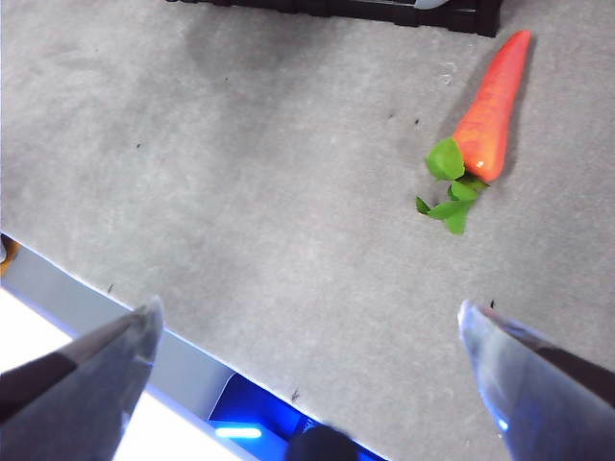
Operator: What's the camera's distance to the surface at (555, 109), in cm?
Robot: 34.2
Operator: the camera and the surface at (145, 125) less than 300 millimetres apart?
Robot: no
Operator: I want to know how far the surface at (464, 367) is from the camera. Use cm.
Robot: 30.7
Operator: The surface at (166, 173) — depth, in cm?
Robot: 45.5
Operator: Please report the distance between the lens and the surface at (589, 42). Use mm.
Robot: 351
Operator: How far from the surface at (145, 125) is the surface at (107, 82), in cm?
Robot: 10.2
